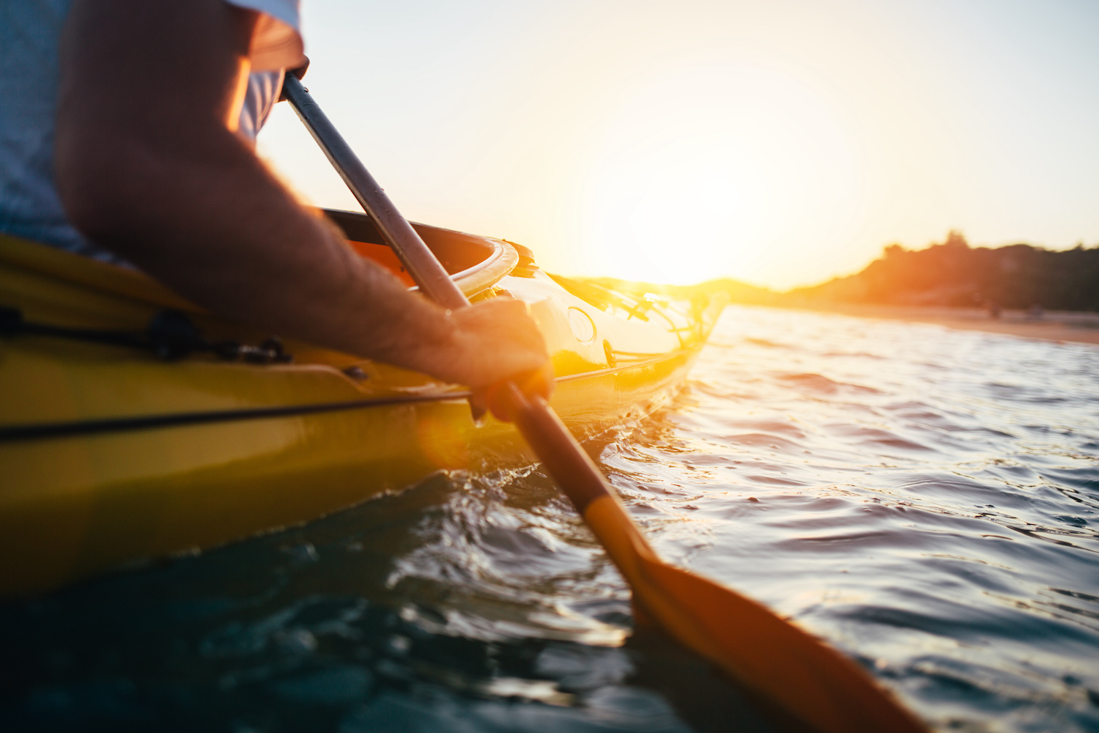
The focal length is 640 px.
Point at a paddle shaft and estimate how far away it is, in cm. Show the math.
Location: (448, 296)
Edge pixels: (286, 78), (615, 559)
Size in the image = √((615 − 286)² + (559 − 78)²) = 583 px
Real size ≈ 72.0 cm
Depth = focal length × real size ÷ size in the image = 640 × 72.0 ÷ 583 = 79.0 cm
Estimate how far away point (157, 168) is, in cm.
46.4
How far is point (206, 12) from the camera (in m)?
0.486
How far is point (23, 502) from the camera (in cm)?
48.2
